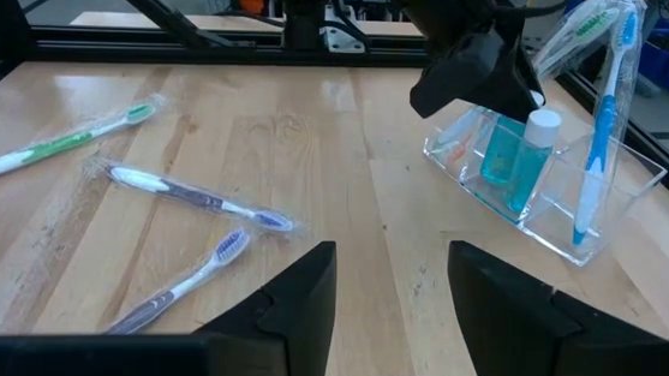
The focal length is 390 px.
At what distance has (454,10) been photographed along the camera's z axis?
0.259m

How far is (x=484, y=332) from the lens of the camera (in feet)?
0.268

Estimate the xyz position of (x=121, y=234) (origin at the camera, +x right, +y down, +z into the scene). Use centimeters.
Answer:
(-16.3, 3.6, 30.6)

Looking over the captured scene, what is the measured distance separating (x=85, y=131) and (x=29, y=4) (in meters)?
3.308

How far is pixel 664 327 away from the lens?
10.18 inches

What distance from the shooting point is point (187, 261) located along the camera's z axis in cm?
28.9

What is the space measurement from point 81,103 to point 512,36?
17.40 inches

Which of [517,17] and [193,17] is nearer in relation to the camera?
[517,17]

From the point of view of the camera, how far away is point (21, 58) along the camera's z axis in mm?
507

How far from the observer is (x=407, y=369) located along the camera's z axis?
235mm

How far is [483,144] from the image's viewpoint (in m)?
0.359

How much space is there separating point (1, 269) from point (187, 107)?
0.762 feet

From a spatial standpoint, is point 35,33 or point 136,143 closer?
point 136,143

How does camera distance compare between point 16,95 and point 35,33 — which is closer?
point 16,95

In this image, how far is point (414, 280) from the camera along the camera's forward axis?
283 mm

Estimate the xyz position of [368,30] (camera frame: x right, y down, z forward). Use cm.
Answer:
(5.4, -24.9, 61.2)

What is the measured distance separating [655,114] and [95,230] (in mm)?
2880
